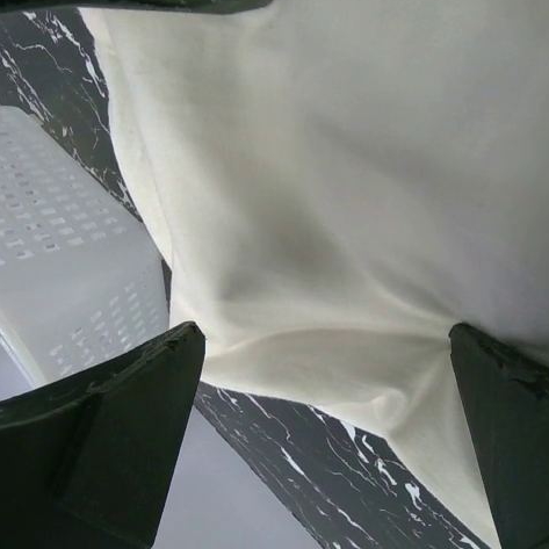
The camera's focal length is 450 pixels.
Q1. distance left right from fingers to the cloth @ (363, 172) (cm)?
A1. right: 1.0 cm

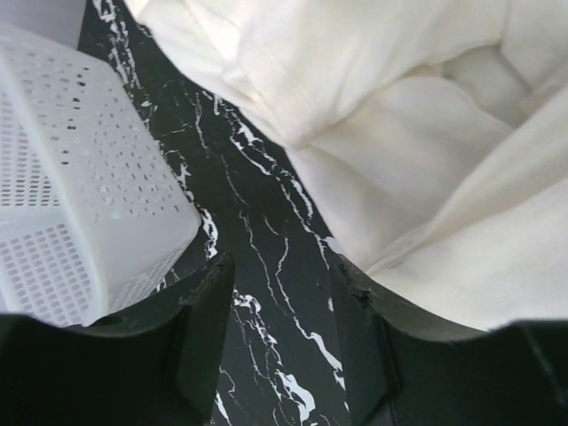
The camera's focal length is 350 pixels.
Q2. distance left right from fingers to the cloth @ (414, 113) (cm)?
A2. right: 5.8 cm

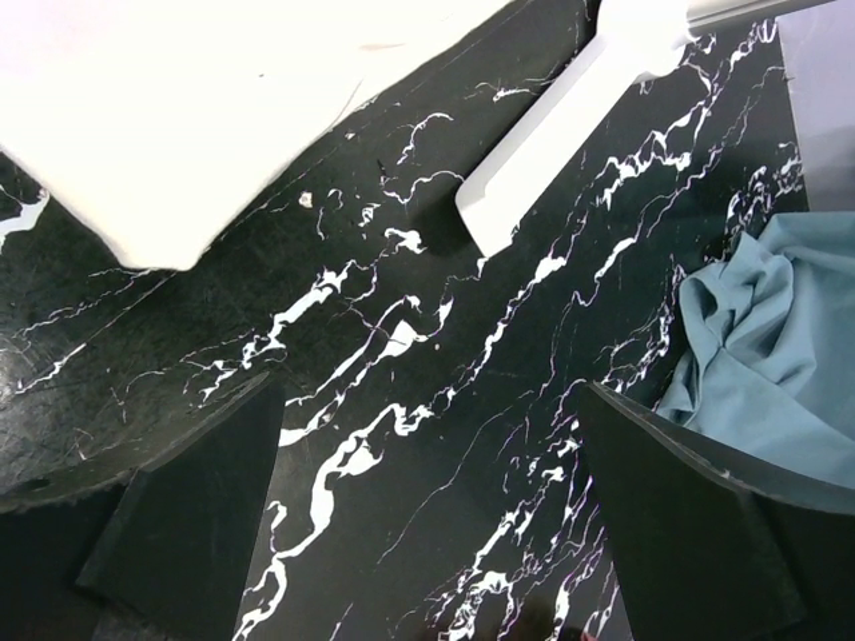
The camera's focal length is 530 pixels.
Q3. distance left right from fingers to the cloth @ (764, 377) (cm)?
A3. right: 25.7 cm

